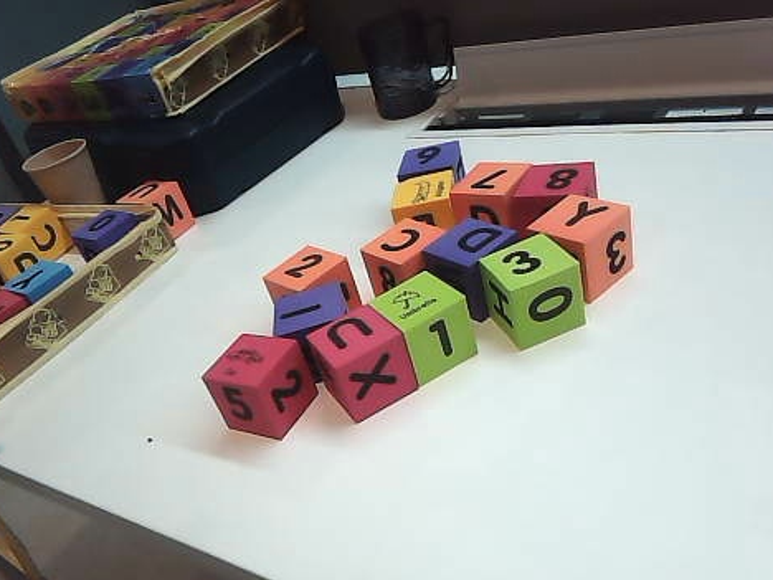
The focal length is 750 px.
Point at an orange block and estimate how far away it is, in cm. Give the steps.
Position in the image: (588, 227)
Edge pixels: (563, 199), (624, 275)
Apparent span = √((624 − 563)² + (275 − 199)²) = 97 px
Real span ≈ 7.0 cm
Depth = focal length × real span ÷ apparent span = 750 × 7.0 ÷ 97 = 54.1 cm
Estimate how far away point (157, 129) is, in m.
0.835
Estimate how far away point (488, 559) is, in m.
0.395
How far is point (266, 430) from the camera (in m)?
0.511
